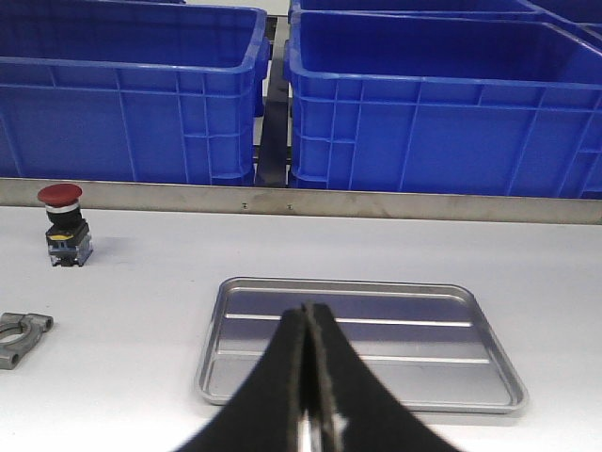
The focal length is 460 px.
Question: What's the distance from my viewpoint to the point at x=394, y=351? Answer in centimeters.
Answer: 37.4 cm

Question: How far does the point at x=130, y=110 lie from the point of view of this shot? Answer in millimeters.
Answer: 524 mm

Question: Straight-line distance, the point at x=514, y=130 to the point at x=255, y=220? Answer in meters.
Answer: 0.320 m

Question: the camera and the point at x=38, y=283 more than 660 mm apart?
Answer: No

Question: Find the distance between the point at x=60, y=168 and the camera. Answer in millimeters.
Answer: 568 mm

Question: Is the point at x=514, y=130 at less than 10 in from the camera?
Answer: No

